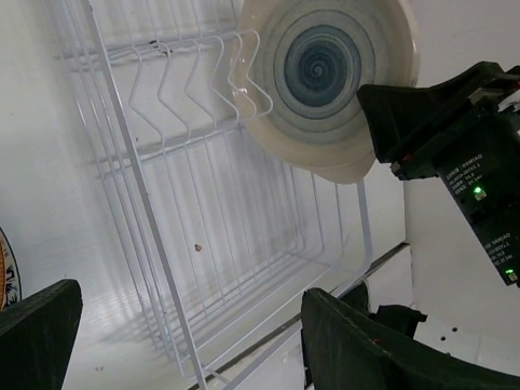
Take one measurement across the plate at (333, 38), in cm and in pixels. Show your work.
True span ≈ 18.4 cm
Edge pixels: (233, 82), (415, 82)
Span in the image = 415 - 233 = 182 px
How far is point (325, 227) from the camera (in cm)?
67.9
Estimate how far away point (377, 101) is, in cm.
35.8
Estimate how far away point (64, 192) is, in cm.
38.5
